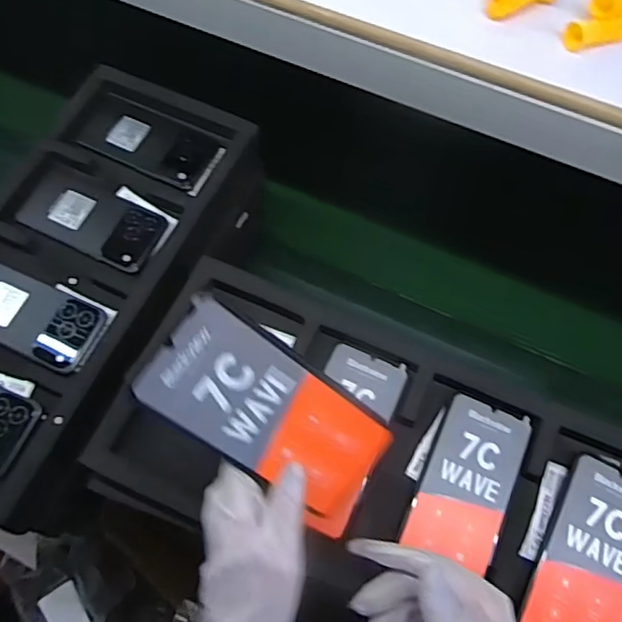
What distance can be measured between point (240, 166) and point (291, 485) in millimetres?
412

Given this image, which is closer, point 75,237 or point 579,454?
point 579,454

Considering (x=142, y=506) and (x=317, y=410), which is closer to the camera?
(x=317, y=410)

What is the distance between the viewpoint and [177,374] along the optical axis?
0.33m

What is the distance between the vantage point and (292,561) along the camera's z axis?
0.34 meters

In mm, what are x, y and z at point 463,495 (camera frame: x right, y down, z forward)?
(130, 157, 486)

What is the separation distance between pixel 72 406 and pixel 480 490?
381mm

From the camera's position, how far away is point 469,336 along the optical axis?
821 mm

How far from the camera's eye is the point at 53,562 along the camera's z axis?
0.94m

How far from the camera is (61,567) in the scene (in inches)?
37.15

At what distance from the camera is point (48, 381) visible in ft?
1.85

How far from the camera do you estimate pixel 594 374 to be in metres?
0.79

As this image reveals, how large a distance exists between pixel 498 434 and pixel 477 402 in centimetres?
3.2

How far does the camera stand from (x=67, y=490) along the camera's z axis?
581 millimetres

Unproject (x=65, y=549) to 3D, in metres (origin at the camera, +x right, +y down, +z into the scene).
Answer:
(-0.413, 0.402, 0.962)

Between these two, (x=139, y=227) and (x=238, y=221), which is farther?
(x=238, y=221)

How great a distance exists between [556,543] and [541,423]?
9.7cm

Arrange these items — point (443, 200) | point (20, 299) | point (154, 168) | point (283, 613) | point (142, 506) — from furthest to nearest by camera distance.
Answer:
point (443, 200), point (154, 168), point (20, 299), point (142, 506), point (283, 613)

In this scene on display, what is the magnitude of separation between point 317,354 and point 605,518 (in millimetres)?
281

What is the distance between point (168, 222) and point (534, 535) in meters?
0.47

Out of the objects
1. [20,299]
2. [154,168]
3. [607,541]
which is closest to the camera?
[607,541]

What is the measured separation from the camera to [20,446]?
1.751ft

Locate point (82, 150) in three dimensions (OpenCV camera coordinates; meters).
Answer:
(-0.263, -0.185, 0.656)
